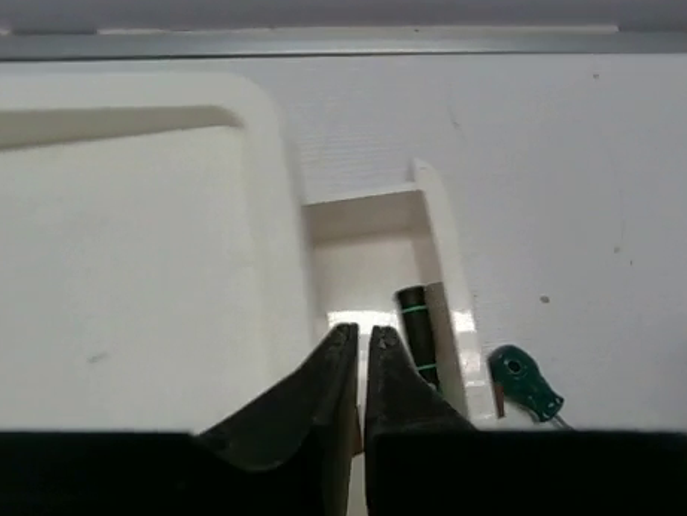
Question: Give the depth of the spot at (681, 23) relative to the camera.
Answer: Approx. 51.0 centimeters.

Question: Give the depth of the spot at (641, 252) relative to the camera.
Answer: Approx. 44.6 centimeters.

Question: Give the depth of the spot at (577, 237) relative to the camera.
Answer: Approx. 45.2 centimeters.

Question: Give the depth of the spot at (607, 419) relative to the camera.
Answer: Approx. 41.7 centimeters.

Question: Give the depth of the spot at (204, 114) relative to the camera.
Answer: Approx. 21.4 centimeters.

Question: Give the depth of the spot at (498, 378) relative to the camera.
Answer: Approx. 41.1 centimeters.

